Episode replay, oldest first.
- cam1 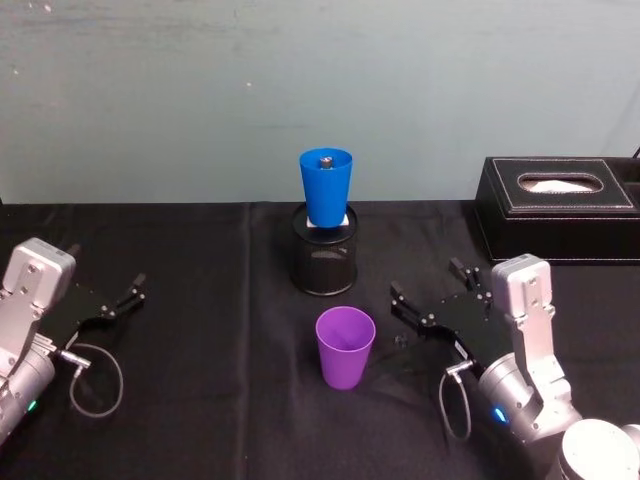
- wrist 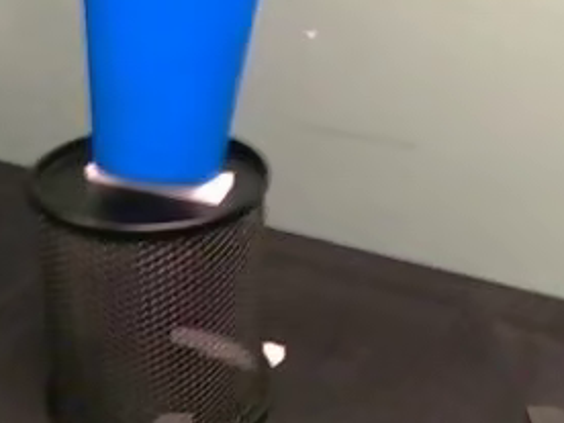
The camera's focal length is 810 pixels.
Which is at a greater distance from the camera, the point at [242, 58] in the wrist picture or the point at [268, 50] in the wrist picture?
point at [268, 50] in the wrist picture
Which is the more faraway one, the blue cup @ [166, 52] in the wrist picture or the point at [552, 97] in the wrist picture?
point at [552, 97] in the wrist picture
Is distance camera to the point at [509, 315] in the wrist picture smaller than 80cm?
yep
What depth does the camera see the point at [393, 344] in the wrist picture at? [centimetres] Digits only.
36.8
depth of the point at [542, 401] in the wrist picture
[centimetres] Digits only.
33.7
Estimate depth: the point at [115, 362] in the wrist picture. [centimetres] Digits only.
27.2
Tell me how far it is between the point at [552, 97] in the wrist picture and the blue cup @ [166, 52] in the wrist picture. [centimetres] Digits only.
49.8
